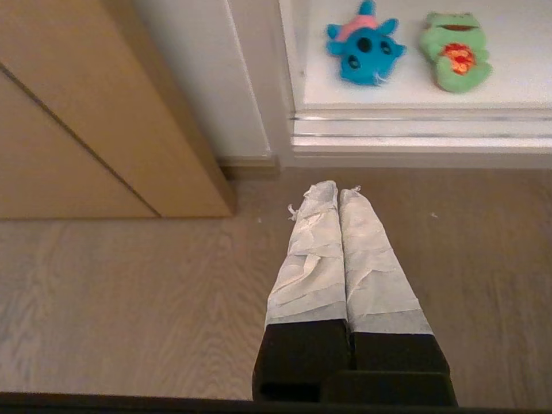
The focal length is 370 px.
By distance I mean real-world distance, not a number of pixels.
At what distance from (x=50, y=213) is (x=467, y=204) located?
896mm

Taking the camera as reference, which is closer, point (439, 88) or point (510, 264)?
point (510, 264)

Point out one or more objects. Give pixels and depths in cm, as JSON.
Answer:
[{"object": "toys", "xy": [365, 46], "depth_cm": 78.7}, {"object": "brown wooden side panel", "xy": [43, 118], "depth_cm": 51.6}]

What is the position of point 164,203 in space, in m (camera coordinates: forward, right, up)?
(0.759, -0.221, 0.007)

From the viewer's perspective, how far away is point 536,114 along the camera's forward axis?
74.9 cm

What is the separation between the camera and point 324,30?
921 mm

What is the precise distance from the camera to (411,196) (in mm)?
796

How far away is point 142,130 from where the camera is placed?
529mm

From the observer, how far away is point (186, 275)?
31.26 inches

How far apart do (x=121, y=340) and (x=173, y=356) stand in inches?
4.60

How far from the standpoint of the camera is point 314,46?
35.51 inches

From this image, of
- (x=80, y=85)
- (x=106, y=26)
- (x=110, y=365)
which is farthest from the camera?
(x=110, y=365)

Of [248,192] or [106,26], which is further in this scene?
[248,192]

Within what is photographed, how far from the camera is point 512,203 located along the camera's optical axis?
0.756 m

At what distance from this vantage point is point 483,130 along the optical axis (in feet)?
2.472

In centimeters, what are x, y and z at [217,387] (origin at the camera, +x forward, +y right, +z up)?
(69.1, -10.9, -33.5)

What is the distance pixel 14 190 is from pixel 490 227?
0.941m

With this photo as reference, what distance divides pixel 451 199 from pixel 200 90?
55.4cm
